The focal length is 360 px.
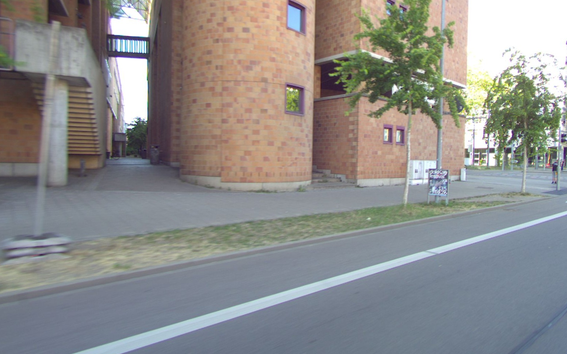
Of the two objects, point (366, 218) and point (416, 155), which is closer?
point (366, 218)

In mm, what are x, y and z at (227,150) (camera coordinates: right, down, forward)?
(-2155, -990, 14056)

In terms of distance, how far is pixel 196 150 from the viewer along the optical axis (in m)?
14.6

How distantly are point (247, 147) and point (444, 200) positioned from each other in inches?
293

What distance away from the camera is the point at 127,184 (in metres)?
13.3

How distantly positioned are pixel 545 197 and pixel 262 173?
40.3 feet

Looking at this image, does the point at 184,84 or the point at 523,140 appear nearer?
the point at 184,84

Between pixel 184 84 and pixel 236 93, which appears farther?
pixel 184 84

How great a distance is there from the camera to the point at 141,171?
1735 centimetres

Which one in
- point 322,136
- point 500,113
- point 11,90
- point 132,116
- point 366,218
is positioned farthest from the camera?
point 132,116

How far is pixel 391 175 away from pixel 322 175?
151 inches

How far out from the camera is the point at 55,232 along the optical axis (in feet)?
21.8

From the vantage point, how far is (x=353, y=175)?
701 inches

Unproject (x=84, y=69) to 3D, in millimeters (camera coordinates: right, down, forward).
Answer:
(-6346, -3319, 11664)

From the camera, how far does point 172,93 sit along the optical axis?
19.8 metres

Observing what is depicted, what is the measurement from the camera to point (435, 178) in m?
12.3

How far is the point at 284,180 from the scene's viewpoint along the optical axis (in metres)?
14.6

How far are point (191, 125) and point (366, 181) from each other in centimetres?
883

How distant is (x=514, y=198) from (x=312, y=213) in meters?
10.4

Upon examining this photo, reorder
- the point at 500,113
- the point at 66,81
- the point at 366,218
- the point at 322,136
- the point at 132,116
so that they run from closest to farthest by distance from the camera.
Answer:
the point at 366,218, the point at 66,81, the point at 500,113, the point at 322,136, the point at 132,116

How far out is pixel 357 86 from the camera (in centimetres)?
1217

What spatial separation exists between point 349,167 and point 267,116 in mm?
5808

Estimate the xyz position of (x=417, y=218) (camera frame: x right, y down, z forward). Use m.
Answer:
(3.47, 1.04, 9.24)
